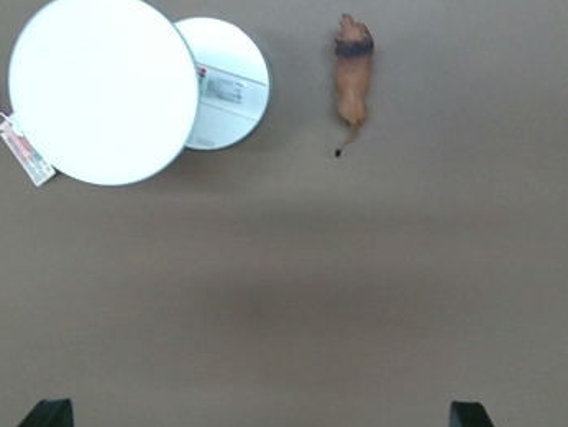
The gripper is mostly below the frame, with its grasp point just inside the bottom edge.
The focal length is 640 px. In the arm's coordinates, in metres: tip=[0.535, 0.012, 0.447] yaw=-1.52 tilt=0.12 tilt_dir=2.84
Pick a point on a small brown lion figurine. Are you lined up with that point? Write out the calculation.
Small brown lion figurine: at (355, 46)
Spot straight below the gripper: (312, 147)
Gap right in the image ≈ 0.039 m
Gap up in the image ≈ 0.093 m
Image right, in the arm's axes = (cos(yaw), sin(yaw)) = (cos(-1.52), sin(-1.52)) = (0.051, -0.999)
Image up, in the arm's axes = (-sin(yaw), cos(yaw)) = (0.999, 0.051)
Move = gap right × image right + gap up × image up = 0.039 × (0.051, -0.999) + 0.093 × (0.999, 0.051) = (0.095, -0.034) m
New position = tip + move = (0.535, 0.012) + (0.095, -0.034) = (0.630, -0.022) m
Distance to move = √(0.095² + (-0.034)²) = 0.101 m
Lined up (within 0.02 m)? 0.101 ≥ 0.02, so no
